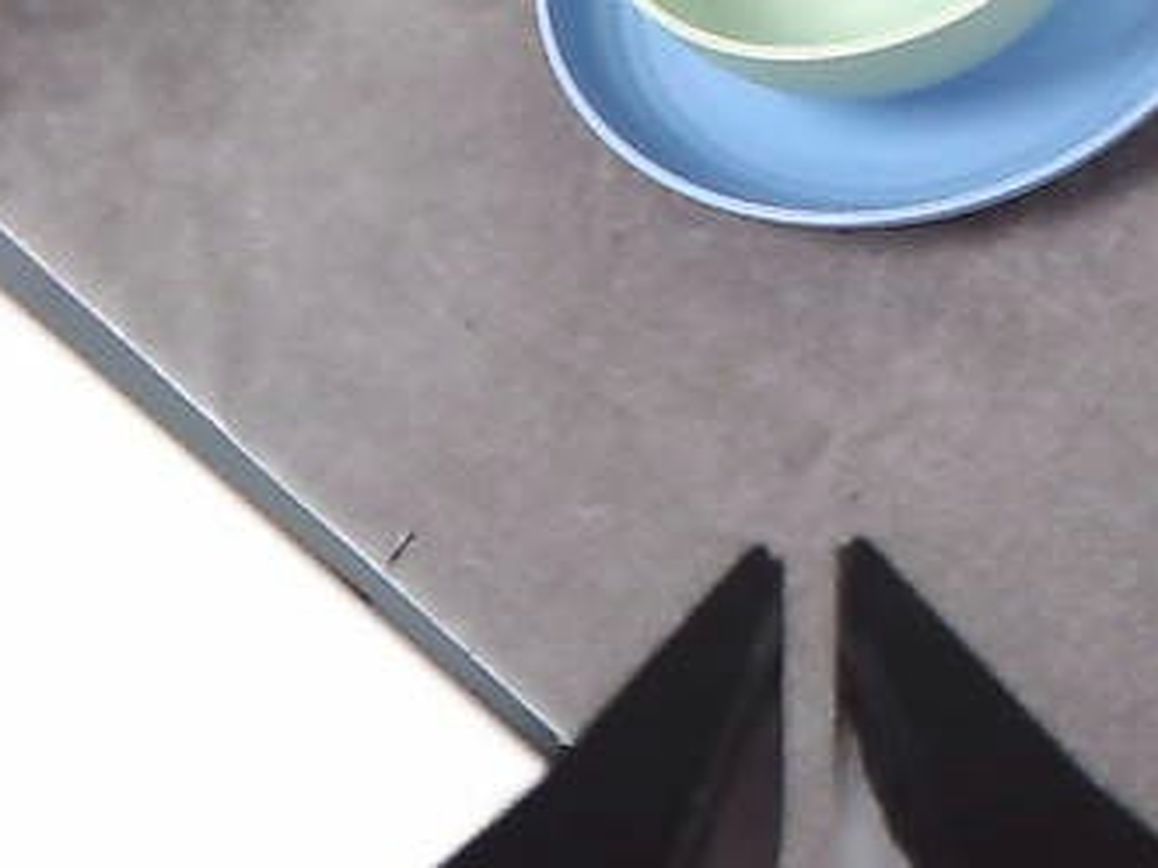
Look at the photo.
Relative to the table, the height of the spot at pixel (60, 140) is 0.0 cm.
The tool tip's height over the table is 21.7 cm.
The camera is 33.5 cm above the table.
